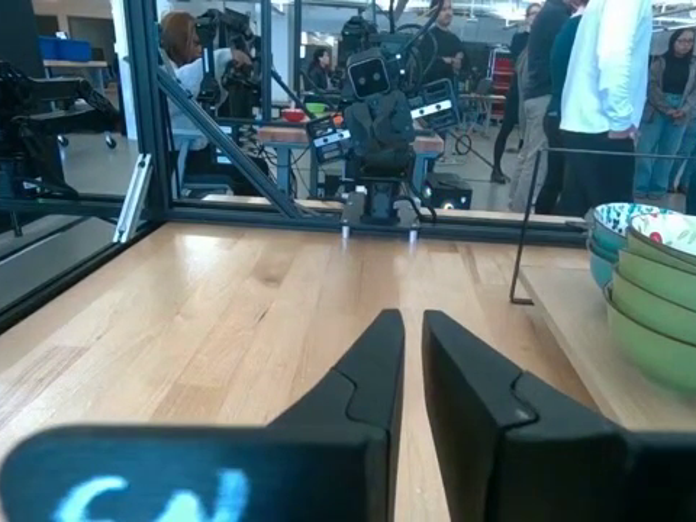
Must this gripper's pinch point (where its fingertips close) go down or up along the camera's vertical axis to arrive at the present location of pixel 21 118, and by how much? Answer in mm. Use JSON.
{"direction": "up", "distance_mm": 226}

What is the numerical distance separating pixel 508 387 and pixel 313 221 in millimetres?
715

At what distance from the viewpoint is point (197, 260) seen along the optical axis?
0.64 meters

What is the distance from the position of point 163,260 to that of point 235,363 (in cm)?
27.6

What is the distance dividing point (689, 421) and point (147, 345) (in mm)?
428

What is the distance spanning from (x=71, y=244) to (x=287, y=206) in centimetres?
31.7

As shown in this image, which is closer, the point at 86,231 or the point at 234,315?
the point at 234,315

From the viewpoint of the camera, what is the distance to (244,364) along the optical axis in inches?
16.27

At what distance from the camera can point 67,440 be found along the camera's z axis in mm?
36

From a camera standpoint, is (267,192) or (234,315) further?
(267,192)

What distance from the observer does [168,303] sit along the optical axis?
0.52m

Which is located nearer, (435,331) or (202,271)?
(435,331)

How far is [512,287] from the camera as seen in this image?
565 millimetres

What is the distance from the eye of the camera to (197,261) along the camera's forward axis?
63.1 cm

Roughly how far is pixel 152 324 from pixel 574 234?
0.64 m

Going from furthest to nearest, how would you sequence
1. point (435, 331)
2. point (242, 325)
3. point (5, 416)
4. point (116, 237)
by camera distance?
point (116, 237), point (242, 325), point (5, 416), point (435, 331)

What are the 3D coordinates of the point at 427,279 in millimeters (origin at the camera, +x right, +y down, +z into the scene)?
(101, 23, 603)

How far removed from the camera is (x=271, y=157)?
6.460 feet

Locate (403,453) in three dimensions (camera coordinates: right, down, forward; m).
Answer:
(0.038, 0.130, 0.320)

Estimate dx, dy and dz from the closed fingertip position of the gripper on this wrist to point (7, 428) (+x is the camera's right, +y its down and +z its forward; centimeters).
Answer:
(-24.9, 9.8, 22.6)

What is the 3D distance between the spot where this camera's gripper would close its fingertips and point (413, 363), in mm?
324

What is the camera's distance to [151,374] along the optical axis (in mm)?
396

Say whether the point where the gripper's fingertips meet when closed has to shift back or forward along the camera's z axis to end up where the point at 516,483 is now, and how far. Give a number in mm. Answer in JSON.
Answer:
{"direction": "back", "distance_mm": 50}

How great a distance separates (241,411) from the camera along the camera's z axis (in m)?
0.36

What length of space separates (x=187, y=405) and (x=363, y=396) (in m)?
0.33

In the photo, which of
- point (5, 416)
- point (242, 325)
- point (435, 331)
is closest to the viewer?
point (435, 331)

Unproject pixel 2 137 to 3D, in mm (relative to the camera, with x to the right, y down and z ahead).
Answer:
(-512, -184, 716)
